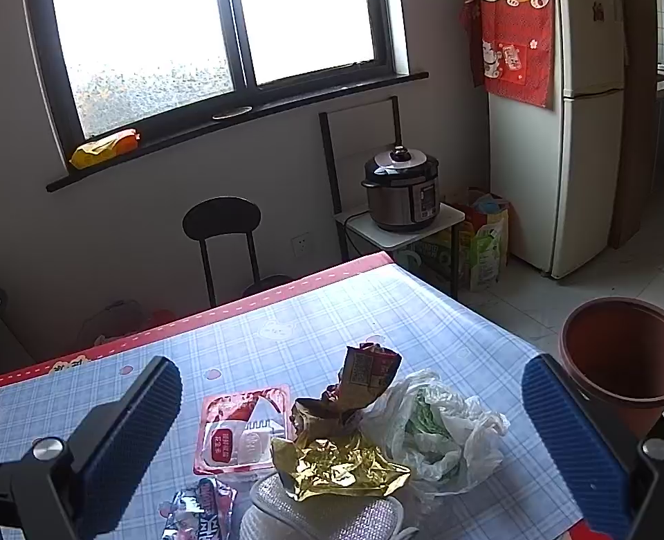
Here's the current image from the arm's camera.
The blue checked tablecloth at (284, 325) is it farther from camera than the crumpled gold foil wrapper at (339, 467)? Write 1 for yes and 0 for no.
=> 1
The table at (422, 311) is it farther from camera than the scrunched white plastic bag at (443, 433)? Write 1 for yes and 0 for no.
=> 1
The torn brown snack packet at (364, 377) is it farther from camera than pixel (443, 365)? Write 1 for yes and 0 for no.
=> 0
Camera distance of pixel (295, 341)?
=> Approximately 71.0 cm.
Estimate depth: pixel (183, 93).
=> Approximately 143.2 cm.
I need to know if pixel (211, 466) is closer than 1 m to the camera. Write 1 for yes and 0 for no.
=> 1
